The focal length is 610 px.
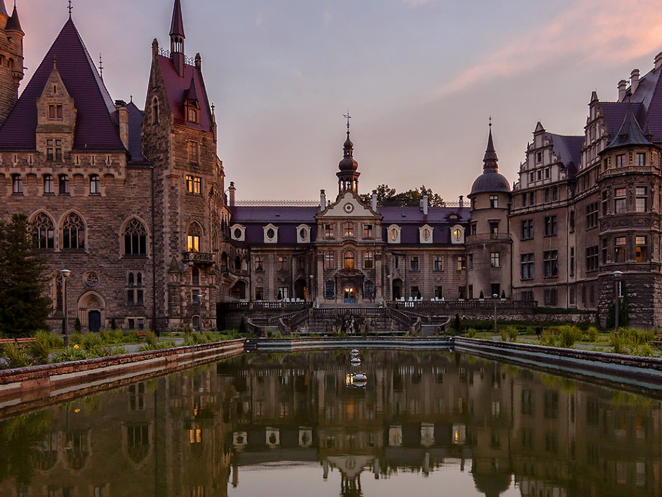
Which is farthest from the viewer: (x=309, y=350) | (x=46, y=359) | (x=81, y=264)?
(x=81, y=264)

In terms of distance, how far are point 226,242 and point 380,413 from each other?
1924 inches

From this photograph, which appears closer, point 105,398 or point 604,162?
point 105,398

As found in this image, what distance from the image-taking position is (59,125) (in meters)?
49.5

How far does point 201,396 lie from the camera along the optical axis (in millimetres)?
19226

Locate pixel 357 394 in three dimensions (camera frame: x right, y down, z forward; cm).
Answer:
(87, 465, 1950)

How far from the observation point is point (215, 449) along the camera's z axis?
39.6ft

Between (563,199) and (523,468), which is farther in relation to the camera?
(563,199)

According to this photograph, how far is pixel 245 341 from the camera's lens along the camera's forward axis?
42197 millimetres

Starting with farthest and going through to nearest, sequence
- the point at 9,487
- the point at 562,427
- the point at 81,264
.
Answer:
the point at 81,264 → the point at 562,427 → the point at 9,487

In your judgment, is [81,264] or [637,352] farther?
[81,264]

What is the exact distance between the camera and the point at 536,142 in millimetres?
56762

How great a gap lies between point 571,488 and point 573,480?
429 millimetres

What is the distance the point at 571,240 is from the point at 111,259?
38.8m

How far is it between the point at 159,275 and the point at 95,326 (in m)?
6.52

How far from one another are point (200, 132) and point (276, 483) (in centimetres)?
4547

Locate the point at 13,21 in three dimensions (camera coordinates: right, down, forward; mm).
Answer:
(-26306, -18857, 51602)

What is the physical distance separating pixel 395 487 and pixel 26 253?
29.2m

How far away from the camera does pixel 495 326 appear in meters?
44.7

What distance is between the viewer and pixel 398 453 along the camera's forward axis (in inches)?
466

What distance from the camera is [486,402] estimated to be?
17470mm

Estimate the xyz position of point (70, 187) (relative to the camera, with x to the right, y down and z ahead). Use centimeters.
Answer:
(-2093, -495, 5009)

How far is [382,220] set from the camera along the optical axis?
66.6m
